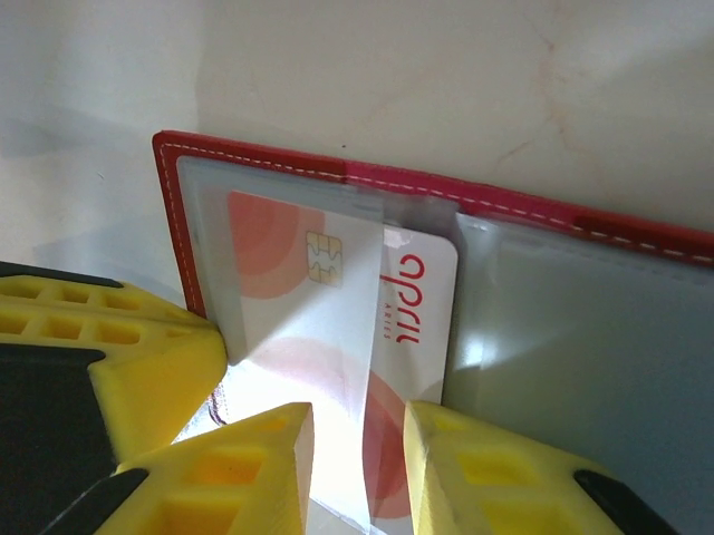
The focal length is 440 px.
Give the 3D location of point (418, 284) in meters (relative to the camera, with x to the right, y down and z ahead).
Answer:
(0.012, 0.003, 0.083)

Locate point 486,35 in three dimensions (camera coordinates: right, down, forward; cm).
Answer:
(2.0, -3.5, 6.6)

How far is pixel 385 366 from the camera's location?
0.095 m

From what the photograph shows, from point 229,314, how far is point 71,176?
0.322 feet

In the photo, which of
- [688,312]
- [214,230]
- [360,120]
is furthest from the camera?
[214,230]

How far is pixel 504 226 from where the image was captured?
0.237 feet

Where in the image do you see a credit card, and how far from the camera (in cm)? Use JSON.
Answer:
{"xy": [335, 301], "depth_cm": 9.7}

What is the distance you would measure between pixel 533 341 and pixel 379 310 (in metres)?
0.030

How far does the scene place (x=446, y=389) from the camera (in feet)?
0.295

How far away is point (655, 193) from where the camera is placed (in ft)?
0.200

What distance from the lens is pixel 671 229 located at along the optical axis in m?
0.061

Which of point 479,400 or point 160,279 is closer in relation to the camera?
point 479,400

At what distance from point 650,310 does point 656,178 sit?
1.9 cm

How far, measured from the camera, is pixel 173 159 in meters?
0.115

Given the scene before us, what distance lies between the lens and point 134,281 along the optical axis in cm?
16.7

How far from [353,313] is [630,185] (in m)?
0.056

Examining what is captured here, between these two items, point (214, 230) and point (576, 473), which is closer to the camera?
point (576, 473)

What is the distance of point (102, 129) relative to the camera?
14.2 cm
